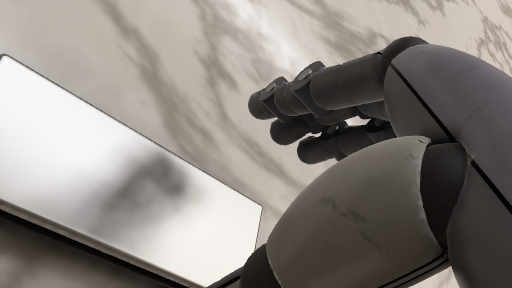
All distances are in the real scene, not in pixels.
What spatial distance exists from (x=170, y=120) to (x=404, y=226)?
166 mm

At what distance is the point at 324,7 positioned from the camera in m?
0.36

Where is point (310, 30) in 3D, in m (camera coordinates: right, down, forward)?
(0.039, -0.080, 0.338)

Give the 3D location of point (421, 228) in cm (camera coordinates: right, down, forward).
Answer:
(2.6, 1.3, 7.6)

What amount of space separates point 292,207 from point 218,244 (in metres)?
0.12

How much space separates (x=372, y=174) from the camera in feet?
0.26

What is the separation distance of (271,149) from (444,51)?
0.570 feet

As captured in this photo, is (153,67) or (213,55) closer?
(153,67)

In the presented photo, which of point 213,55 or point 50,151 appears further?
point 213,55

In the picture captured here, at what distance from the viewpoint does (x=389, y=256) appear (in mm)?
79

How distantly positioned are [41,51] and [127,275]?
9.6 cm

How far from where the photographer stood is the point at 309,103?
0.15 m

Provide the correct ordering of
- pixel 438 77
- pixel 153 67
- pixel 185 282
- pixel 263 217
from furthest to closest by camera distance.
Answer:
pixel 263 217 → pixel 153 67 → pixel 185 282 → pixel 438 77

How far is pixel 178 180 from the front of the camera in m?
0.20

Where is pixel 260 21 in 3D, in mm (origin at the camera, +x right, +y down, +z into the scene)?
(3, -77, 300)

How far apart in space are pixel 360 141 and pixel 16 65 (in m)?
0.12

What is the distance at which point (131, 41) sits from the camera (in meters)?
0.22

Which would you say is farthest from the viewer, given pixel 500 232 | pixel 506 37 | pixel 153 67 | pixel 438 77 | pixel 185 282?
pixel 506 37

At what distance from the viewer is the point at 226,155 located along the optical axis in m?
0.25

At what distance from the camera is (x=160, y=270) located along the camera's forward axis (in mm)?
182

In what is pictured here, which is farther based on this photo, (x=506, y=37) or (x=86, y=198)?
(x=506, y=37)

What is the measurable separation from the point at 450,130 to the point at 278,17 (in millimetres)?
247

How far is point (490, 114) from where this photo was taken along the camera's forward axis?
79mm
